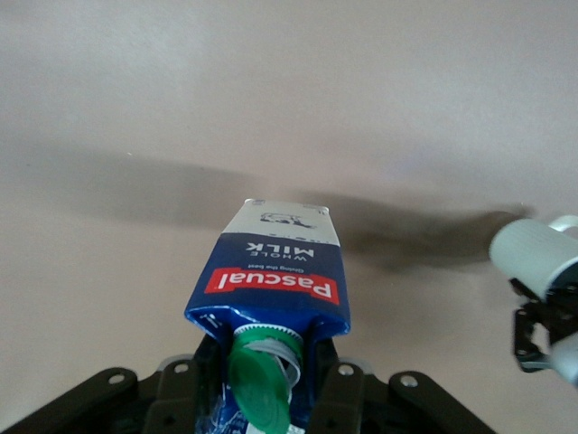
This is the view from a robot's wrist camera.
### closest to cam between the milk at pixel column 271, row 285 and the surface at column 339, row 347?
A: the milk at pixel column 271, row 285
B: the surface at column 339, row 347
A

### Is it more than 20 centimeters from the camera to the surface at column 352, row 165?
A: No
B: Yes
B

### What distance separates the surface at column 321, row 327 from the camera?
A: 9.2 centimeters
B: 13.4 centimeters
B

